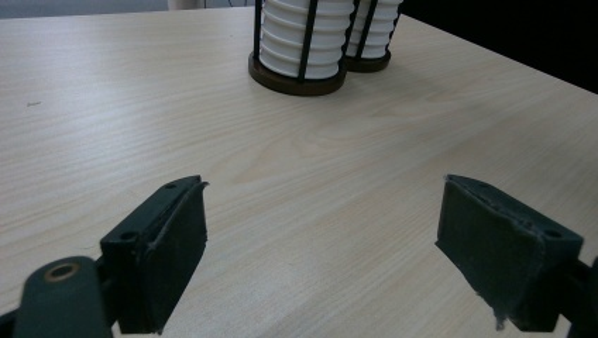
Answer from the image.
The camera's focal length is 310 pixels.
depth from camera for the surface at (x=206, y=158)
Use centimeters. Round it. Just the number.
22
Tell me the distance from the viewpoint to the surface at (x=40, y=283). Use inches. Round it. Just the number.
2
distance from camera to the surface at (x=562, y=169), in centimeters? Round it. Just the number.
28
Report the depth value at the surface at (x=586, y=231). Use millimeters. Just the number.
223
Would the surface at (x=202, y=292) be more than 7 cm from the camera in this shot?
yes
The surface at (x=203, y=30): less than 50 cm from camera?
yes
